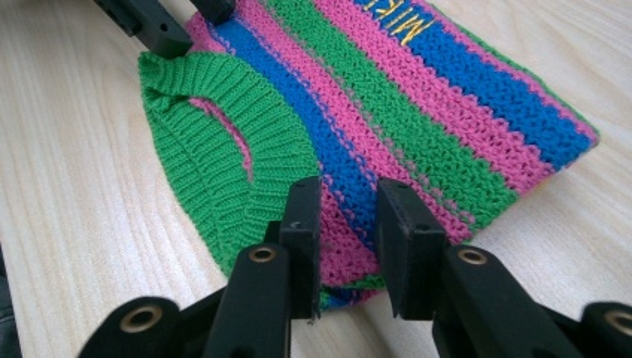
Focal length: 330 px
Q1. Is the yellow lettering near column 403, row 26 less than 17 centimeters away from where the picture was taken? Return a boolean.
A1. True

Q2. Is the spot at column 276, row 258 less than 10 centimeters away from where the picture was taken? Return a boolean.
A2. True

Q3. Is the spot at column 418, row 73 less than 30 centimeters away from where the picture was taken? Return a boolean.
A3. True

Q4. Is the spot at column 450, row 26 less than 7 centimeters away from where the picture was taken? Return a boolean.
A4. False

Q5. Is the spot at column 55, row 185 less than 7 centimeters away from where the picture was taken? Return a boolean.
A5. False

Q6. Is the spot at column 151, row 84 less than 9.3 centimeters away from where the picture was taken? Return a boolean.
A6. False

